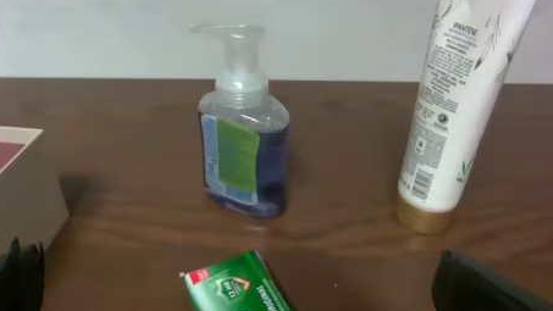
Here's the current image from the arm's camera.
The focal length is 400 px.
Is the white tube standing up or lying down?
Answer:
Standing upright on its cap
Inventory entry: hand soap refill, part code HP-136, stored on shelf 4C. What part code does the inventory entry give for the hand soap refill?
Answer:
The part code for the hand soap refill is HP-136.
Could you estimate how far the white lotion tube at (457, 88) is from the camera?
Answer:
28.0 centimeters
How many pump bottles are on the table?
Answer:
There is one pump bottle on the table.
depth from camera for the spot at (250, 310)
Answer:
24.4 centimeters
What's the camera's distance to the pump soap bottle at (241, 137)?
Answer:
30.8 centimeters
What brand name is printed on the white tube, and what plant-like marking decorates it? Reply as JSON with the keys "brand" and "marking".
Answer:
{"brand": "Pantene", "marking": "leaves"}
